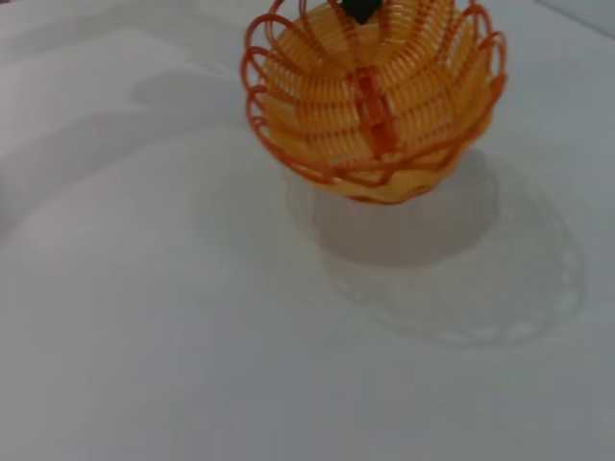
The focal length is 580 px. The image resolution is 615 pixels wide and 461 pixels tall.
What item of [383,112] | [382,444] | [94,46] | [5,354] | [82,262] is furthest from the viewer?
[94,46]

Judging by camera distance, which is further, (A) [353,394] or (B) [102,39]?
(B) [102,39]

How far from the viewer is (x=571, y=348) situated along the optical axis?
0.849ft

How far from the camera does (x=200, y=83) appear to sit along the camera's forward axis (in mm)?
472

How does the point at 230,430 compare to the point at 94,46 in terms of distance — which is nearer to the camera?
the point at 230,430

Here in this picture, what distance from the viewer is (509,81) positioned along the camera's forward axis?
451mm

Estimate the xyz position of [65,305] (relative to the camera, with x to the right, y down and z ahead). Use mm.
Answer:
(-124, 37, 292)

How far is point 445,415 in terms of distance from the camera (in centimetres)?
23.7

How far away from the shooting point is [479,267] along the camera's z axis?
11.77 inches

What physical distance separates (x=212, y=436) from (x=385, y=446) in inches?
2.70

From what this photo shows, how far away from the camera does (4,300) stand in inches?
11.71

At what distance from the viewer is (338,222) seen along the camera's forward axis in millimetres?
332

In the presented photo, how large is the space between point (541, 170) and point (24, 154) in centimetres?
34.1

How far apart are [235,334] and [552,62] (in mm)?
353

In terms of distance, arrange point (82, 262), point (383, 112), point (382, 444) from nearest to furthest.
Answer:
point (382, 444) → point (82, 262) → point (383, 112)

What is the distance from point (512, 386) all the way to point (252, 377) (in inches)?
4.35

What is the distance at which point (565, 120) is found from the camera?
0.403 m

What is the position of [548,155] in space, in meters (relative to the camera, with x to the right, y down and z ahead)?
(0.149, -0.049, 0.372)

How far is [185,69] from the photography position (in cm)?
49.2

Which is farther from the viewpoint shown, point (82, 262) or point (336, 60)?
point (336, 60)

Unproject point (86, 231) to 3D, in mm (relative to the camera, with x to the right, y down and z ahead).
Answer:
(-130, 0, 335)

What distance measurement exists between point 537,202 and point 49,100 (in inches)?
14.50

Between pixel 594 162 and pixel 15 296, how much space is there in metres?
0.340
